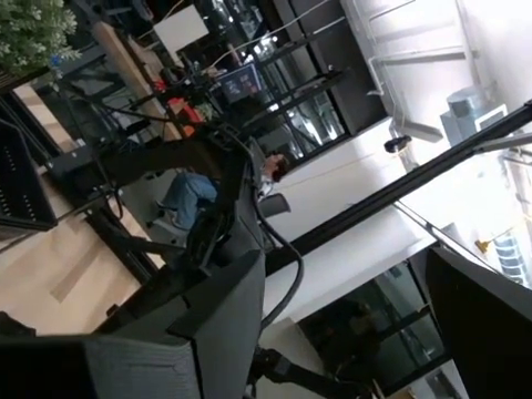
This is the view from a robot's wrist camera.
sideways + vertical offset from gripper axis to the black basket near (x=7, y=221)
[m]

left 0.340 metres, down 0.093 metres

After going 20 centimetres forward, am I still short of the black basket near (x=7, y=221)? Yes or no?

yes

